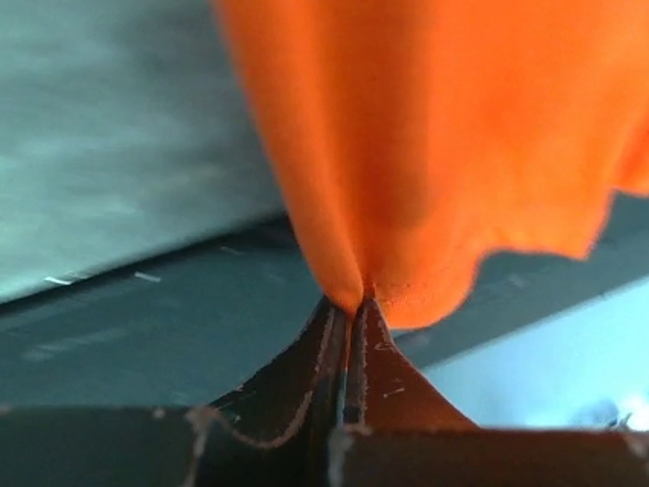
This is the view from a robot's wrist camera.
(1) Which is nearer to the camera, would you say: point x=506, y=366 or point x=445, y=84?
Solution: point x=445, y=84
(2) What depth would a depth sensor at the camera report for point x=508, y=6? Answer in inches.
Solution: 4.5
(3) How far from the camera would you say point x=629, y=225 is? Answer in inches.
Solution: 8.2
